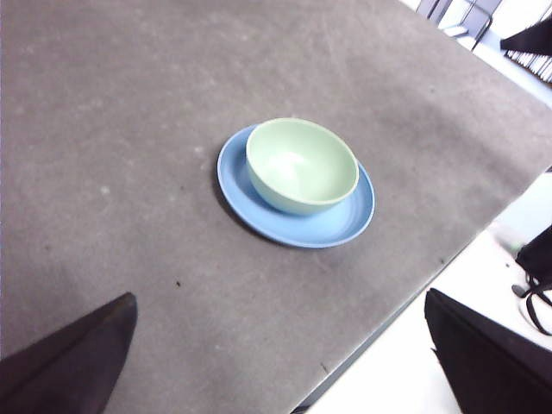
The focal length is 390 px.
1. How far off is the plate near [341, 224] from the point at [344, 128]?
20.3 cm.
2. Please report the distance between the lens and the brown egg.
This image doesn't seem to have a brown egg in it.
